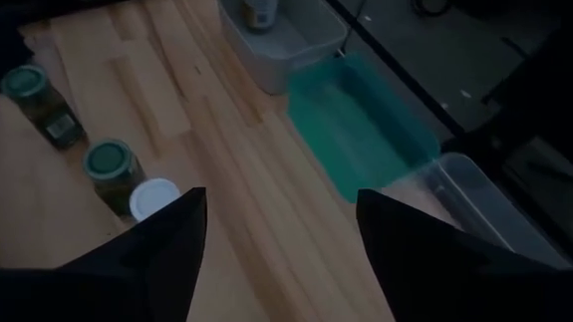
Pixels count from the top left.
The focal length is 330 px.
**A person stands opposite the camera, facing it. Is 'reach left from the lid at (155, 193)' the right advice for getting the green-topped jar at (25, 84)?**
No.

**To place a cup beside the lid on the side away from the green-topped jar, should it go right or left of the lid in the image?**
Right.

**Rotate this image 180 degrees: would the green-topped jar then appear lower than the lid?**
Yes.

